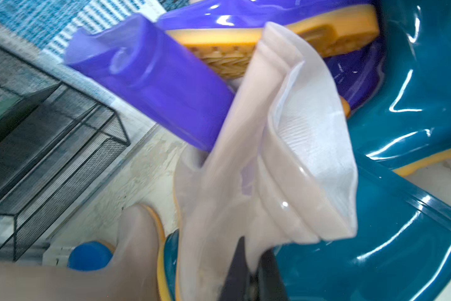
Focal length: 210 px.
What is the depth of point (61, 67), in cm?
40.8
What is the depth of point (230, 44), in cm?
18.0
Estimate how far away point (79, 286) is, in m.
0.22
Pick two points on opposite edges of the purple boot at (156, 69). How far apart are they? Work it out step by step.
True span ≈ 5.3 cm
Endpoints: (133, 106), (175, 41)
Span in pixels = √((175 - 133)² + (106 - 41)²) = 77 px
